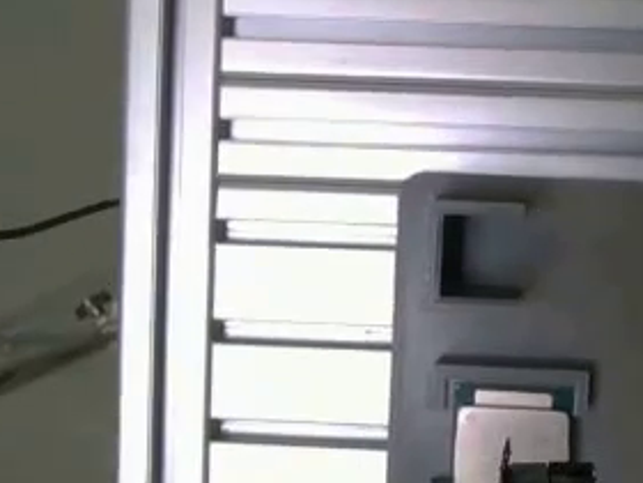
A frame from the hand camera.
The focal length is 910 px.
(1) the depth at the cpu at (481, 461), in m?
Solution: It's roughly 0.333 metres from the lens.
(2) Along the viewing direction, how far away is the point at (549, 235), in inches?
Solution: I'd estimate 13.3 inches.
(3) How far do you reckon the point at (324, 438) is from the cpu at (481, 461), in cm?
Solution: 6.7 centimetres or so.
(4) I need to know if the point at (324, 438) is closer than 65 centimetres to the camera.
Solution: Yes.
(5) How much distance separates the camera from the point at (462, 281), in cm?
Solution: Somewhere near 34.4 centimetres.
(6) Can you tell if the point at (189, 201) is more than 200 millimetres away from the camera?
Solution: Yes.
